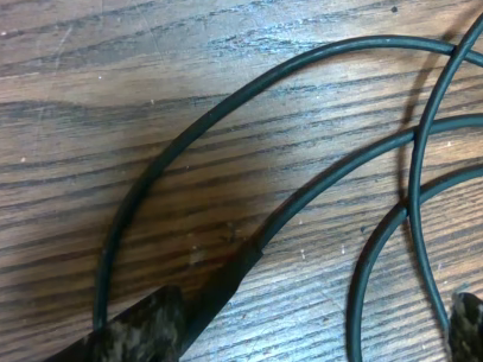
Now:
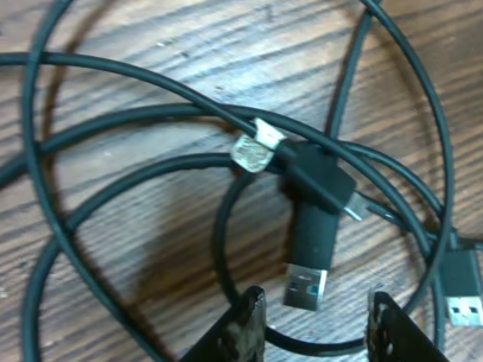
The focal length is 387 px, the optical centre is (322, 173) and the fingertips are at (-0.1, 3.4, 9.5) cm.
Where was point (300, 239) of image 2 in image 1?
out of view
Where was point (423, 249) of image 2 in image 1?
out of view
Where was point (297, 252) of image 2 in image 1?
out of view
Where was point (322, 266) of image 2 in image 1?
out of view
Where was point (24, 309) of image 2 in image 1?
[360, 267]
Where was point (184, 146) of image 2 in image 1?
out of view
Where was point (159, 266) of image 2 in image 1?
[460, 254]
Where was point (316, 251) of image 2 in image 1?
out of view
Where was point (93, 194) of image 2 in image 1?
[431, 179]
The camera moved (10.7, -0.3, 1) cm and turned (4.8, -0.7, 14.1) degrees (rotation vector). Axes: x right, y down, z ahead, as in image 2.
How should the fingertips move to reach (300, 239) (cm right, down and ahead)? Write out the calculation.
In image 1: out of view, so can't triangulate
Depth ≈ 11.9 cm
Right of the camera = (x - centre x) * depth / focal length = (300 - 322) * 11.9 / 387 = -0.7 cm
Down from the camera = (y - centre y) * depth / focal length = (239 - 173) * 11.9 / 387 = 2.0 cm
From the fingertips = (right, down, depth) - fingertips = (-0.7, 2.0, 11.9) - (-0.1, 3.4, 9.5) = (-0.6, -1.4, 2.4) cm
Between the fingers? no
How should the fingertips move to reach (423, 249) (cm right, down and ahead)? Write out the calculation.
In image 1: out of view, so can't triangulate
Depth ≈ 13.0 cm
Right of the camera = (x - centre x) * depth / focal length = (423 - 322) * 13.0 / 387 = 3.4 cm
Down from the camera = (y - centre y) * depth / focal length = (249 - 173) * 13.0 / 387 = 2.6 cm
From the fingertips = (right, down, depth) - fingertips = (3.4, 2.6, 13.0) - (-0.1, 3.4, 9.5) = (3.5, -0.8, 3.5) cm
Between the fingers? no
